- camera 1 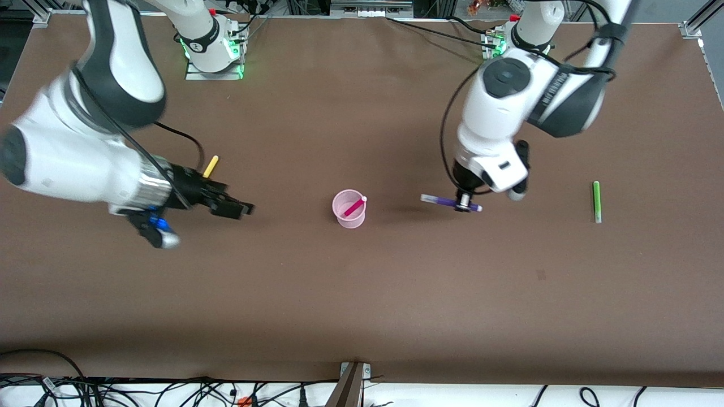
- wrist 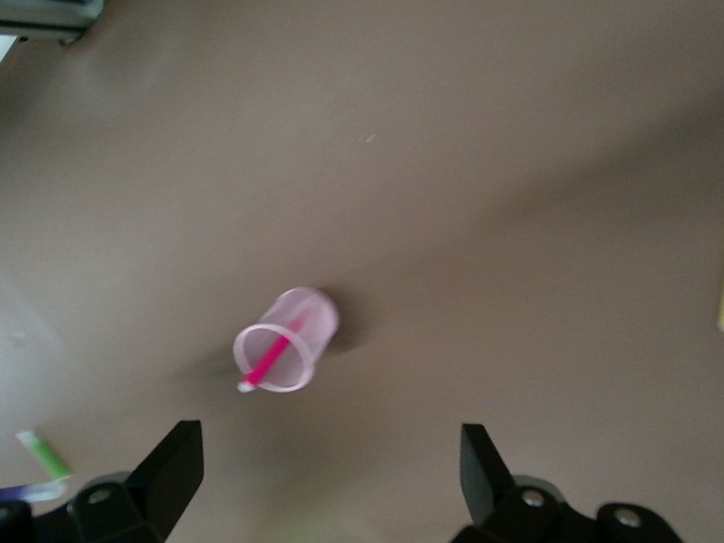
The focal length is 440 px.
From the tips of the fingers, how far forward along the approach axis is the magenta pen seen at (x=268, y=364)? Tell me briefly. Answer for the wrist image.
About 32.3 centimeters.

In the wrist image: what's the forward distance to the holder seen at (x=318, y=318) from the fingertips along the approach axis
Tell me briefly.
Around 33.8 centimeters forward.

